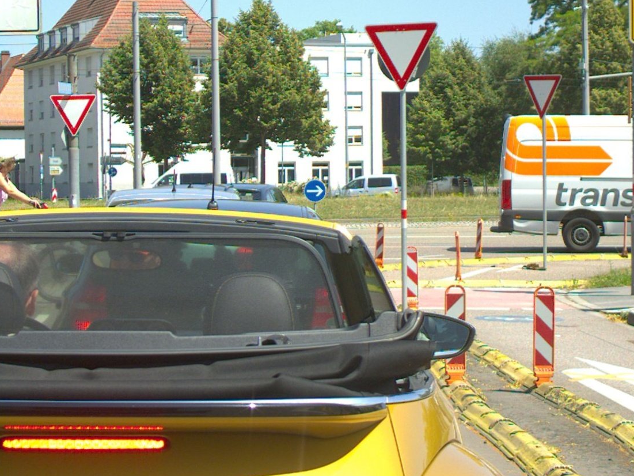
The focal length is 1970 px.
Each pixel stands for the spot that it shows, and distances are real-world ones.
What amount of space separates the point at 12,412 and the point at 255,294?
110cm

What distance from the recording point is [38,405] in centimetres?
372

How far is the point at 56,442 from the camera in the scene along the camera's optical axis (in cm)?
347

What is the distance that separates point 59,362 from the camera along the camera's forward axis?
4.08 m

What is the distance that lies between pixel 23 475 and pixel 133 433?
0.21 metres

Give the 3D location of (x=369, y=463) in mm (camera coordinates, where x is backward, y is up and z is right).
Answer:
(-3559, -402, 94)

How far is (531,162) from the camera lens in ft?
126

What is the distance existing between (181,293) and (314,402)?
41.7 inches

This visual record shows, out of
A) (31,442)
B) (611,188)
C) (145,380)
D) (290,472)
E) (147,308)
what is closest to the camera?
(31,442)

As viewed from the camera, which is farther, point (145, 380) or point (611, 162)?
point (611, 162)

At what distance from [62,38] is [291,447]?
74.4 feet

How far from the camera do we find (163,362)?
12.4ft

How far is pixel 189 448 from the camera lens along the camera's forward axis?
3314mm

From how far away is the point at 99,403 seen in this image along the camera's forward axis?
3.63 meters

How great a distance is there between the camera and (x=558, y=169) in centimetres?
3821

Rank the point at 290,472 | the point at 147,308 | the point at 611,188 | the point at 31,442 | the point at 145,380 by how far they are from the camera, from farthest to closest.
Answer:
the point at 611,188, the point at 147,308, the point at 145,380, the point at 290,472, the point at 31,442

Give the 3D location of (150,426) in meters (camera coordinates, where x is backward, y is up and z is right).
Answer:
(-3.61, -0.34, -0.31)

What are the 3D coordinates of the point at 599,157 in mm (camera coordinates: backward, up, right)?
(-38134, 1546, 5407)

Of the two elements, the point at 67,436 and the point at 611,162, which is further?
the point at 611,162

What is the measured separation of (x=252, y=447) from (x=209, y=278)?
4.39ft

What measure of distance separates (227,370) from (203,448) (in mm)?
421

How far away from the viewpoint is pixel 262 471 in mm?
3505

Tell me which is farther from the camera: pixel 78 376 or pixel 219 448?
pixel 78 376
